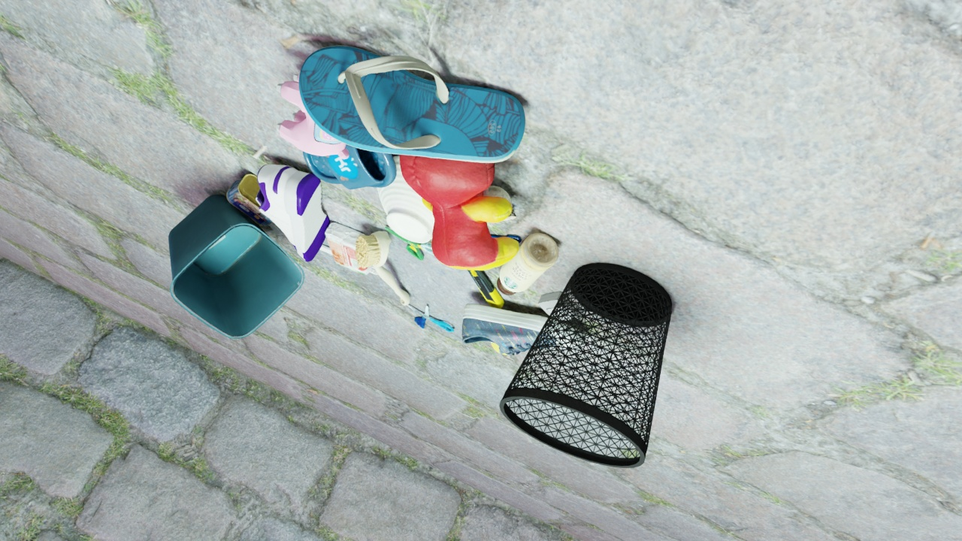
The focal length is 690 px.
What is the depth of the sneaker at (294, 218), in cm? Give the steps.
Edge pixels: (261, 168), (324, 241)
True size across the view: about 17.4 cm
Size in pixels = sqrt((324 - 261)^2 + (241 - 168)^2) = 96 px
Distance = focal length * true size / size in pixels = 690 * 17.4 / 96 = 125.1 cm
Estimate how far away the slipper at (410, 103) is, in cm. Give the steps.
Edge pixels: (299, 79), (519, 146)
True size across the view: about 27.2 cm
Size in pixels = sqrt((519 - 299)^2 + (146 - 79)^2) = 230 px
Distance = focal length * true size / size in pixels = 690 * 27.2 / 230 = 81.6 cm
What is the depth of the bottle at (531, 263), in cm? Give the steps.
Edge pixels: (552, 237), (499, 290)
True size across the view: about 11.9 cm
Size in pixels = sqrt((552 - 499)^2 + (290 - 237)^2) = 75 px
Distance = focal length * true size / size in pixels = 690 * 11.9 / 75 = 109.5 cm
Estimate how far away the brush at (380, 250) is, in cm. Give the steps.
Edge pixels: (378, 231), (404, 305)
True size across the view: about 15.3 cm
Size in pixels = sqrt((404 - 378)^2 + (305 - 231)^2) = 78 px
Distance = focal length * true size / size in pixels = 690 * 15.3 / 78 = 135.3 cm
